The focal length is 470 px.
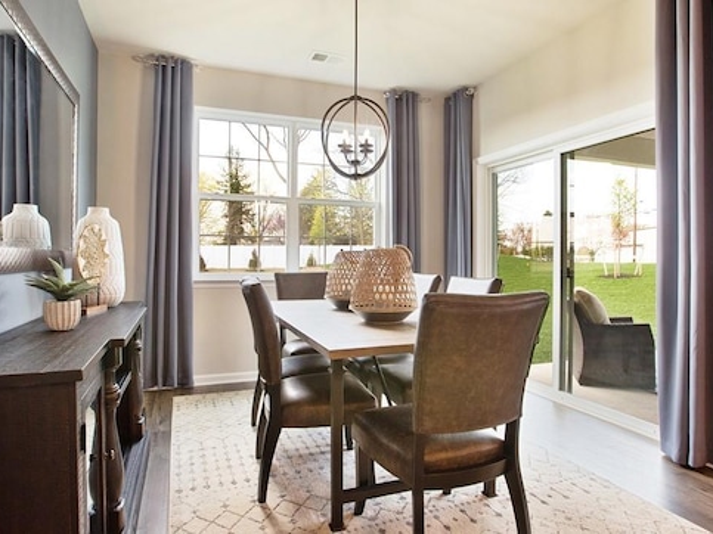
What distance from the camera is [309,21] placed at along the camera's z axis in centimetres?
324

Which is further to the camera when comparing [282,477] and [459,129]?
[459,129]

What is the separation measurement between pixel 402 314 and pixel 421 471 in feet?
2.51

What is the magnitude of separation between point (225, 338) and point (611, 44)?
3.61 metres

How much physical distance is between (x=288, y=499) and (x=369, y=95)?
367cm

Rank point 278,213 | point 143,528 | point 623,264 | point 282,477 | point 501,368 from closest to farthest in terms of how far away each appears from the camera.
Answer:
point 501,368 → point 143,528 → point 282,477 → point 623,264 → point 278,213

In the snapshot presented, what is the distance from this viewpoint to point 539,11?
3124mm

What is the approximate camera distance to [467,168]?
4430 millimetres

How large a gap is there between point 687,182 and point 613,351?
4.57 ft

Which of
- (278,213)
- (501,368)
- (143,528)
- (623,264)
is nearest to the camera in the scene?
(501,368)

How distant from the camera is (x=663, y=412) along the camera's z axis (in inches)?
101

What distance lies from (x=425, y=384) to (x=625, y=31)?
2830mm

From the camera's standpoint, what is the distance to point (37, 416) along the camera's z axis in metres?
1.09

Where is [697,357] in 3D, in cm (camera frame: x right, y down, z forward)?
(168, 45, 234)

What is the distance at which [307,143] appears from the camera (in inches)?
172

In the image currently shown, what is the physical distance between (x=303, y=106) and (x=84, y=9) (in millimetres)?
1793

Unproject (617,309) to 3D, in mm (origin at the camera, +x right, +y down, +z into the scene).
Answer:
(1813, 292, 3287)

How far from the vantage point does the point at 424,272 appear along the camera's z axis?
4624mm

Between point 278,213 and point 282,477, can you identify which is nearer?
point 282,477

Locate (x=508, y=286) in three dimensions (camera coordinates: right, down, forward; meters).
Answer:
(1.37, 0.18, 4.26)

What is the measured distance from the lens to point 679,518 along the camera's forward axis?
1927 millimetres

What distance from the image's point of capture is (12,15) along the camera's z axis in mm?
1743

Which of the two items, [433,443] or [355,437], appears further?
[355,437]
